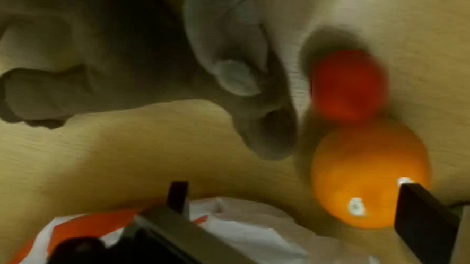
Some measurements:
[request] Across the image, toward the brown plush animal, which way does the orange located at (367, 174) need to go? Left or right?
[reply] left
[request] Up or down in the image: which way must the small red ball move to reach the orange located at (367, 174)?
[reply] down
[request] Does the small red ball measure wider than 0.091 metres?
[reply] no
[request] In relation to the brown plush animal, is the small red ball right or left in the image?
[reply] right
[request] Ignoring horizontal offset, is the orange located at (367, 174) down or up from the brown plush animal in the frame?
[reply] down
